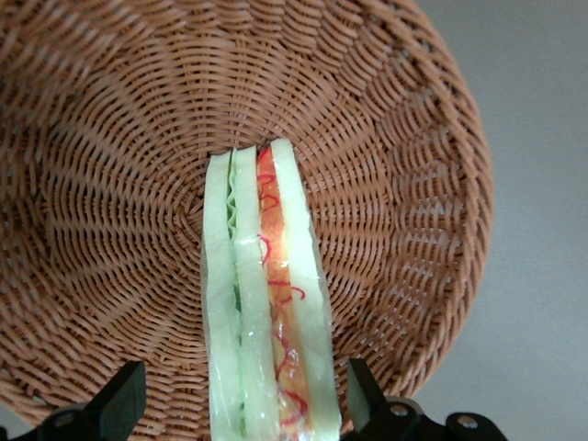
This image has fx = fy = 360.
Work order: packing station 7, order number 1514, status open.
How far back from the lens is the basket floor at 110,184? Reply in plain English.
Approximately 0.210m.
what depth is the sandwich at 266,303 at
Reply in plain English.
Roughly 0.147m.
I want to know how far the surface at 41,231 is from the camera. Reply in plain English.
It's roughly 0.214m from the lens.
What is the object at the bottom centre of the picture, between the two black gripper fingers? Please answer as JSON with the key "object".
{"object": "sandwich"}
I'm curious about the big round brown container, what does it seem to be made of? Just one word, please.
Wicker
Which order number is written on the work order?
The order number is 1514.
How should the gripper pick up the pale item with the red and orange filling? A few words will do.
Gently, without squashing it
